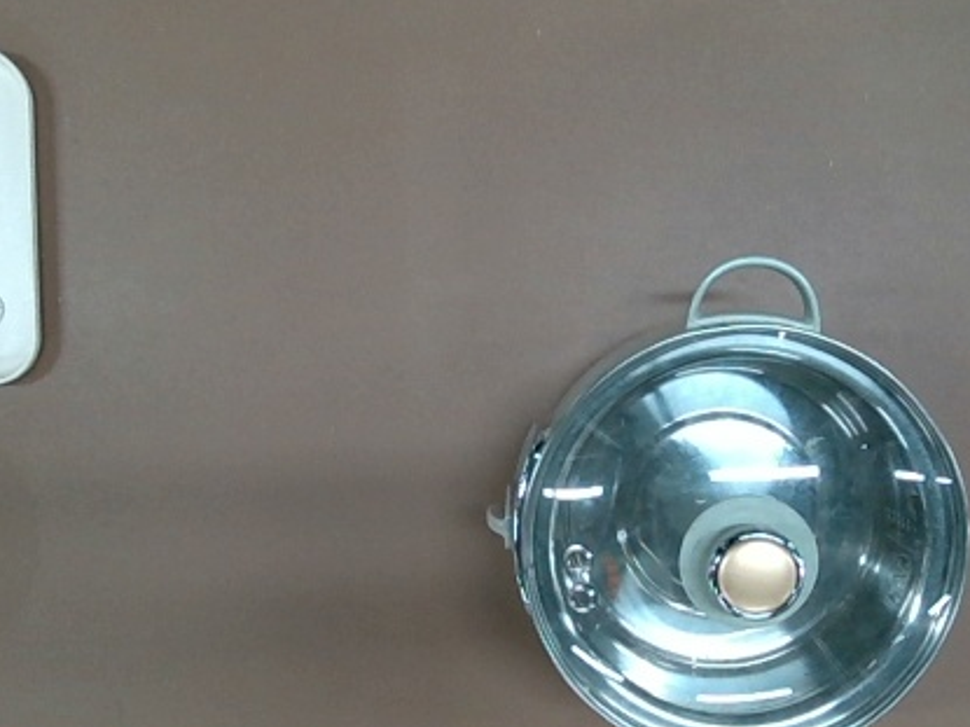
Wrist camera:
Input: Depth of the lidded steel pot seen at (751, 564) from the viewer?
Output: 43.5cm
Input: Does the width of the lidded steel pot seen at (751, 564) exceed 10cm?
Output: yes
